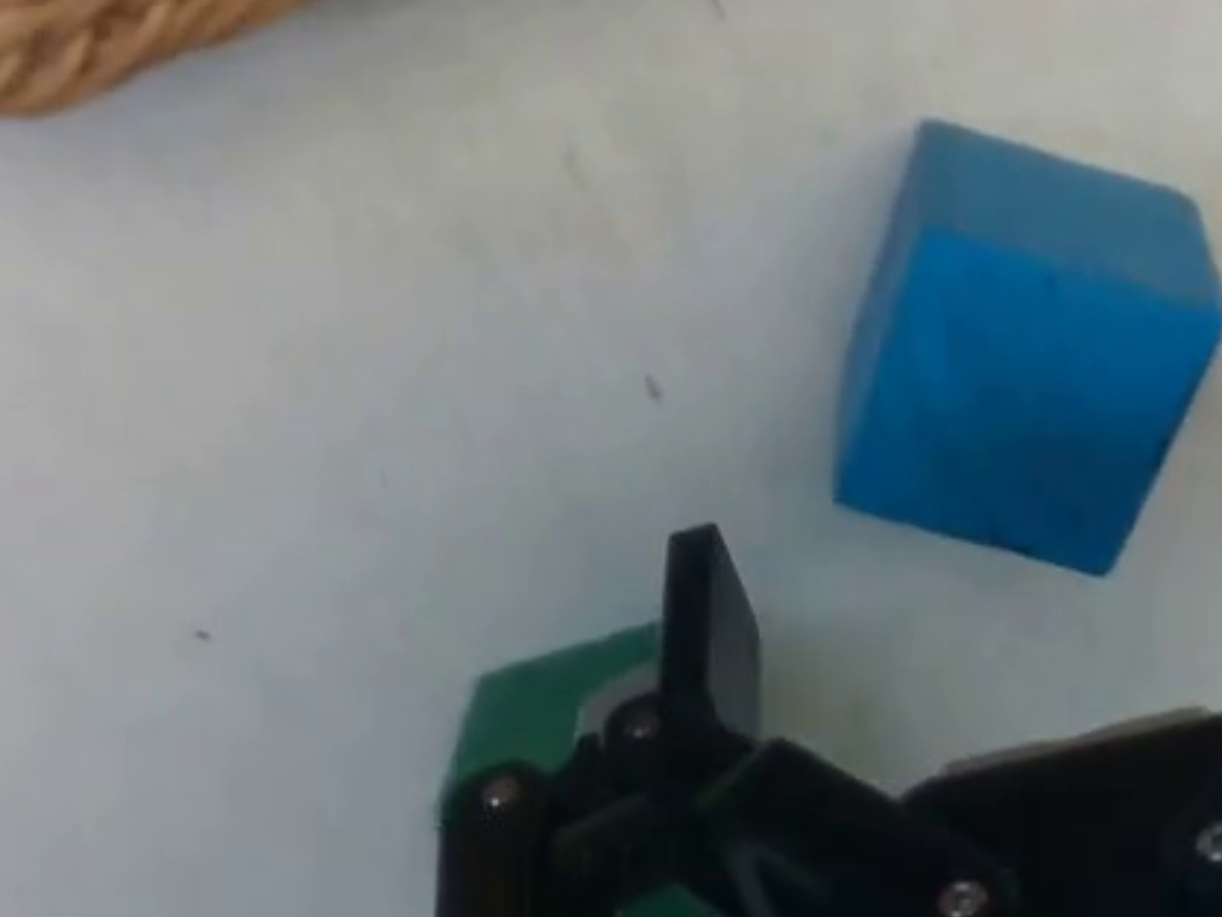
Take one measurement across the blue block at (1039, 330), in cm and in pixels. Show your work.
Actual size ≈ 6.6 cm
Endpoints: (977, 543), (1087, 166)
Apparent size = √((1087 - 977)² + (543 - 166)²) = 393 px
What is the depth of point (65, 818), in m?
0.405
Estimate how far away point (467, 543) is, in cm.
35.5
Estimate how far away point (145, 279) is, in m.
0.325
